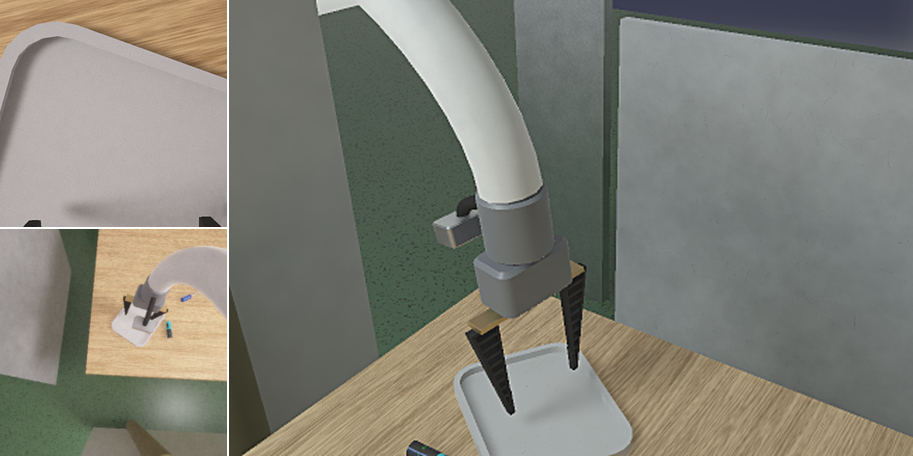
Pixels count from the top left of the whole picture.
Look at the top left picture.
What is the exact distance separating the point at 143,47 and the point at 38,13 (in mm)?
57

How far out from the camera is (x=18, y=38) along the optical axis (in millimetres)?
158

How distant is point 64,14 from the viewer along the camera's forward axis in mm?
168

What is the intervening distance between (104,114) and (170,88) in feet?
0.126

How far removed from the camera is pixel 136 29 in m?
0.172

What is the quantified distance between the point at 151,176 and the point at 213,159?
1.46 inches

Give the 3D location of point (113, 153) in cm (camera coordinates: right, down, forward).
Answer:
(0.0, 2.3, 18.3)

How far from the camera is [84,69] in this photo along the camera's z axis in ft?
0.563

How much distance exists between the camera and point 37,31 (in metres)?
0.158

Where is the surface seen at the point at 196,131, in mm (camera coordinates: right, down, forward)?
(47, 10, 184)

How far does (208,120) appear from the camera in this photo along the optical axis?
183mm

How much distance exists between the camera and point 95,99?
17.6 centimetres

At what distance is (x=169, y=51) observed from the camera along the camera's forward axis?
0.578 feet

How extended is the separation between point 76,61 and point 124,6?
0.125 ft

